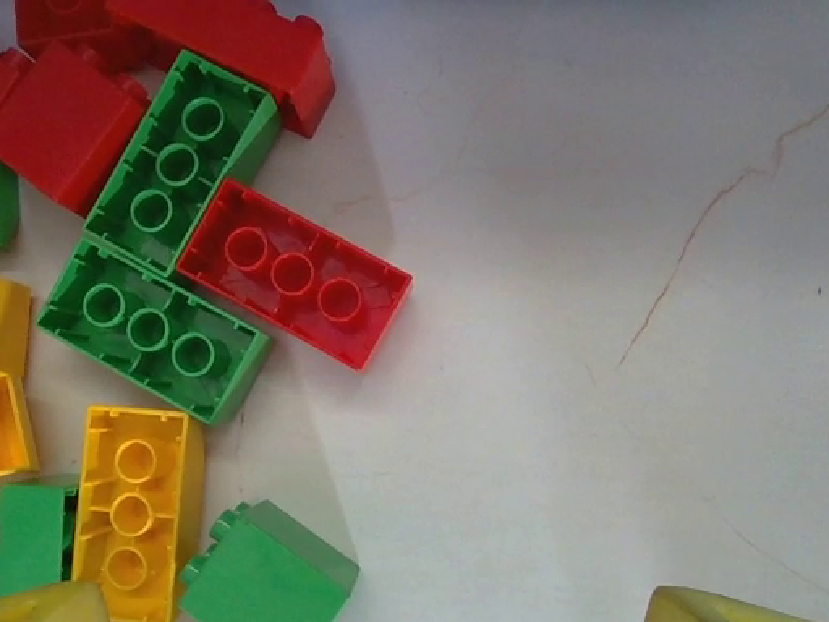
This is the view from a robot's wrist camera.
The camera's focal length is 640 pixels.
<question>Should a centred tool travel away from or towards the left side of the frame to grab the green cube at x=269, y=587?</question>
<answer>Towards.</answer>
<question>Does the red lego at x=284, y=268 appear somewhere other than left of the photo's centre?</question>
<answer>No.</answer>
